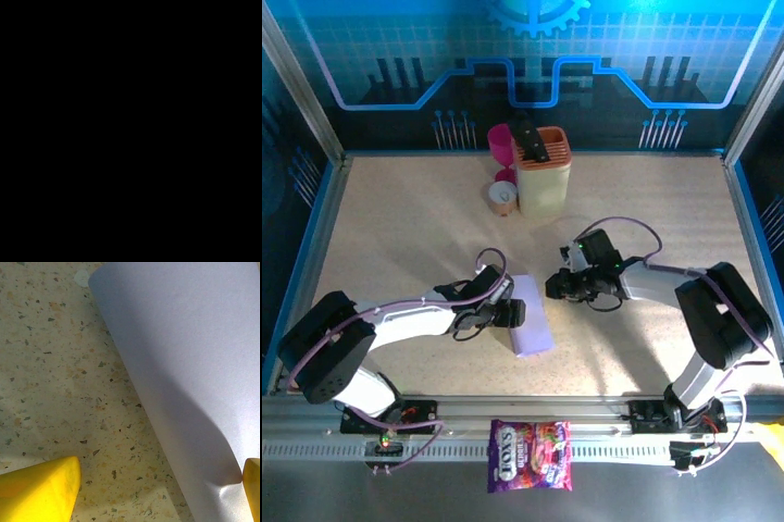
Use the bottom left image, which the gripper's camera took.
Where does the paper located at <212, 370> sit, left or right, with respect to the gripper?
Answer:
From what I can see, right.
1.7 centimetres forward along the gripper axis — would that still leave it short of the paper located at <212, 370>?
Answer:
yes
